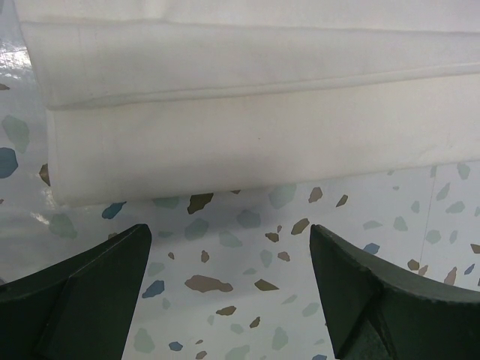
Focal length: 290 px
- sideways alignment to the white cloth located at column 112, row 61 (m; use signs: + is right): -0.053
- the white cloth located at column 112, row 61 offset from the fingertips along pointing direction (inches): 2.0
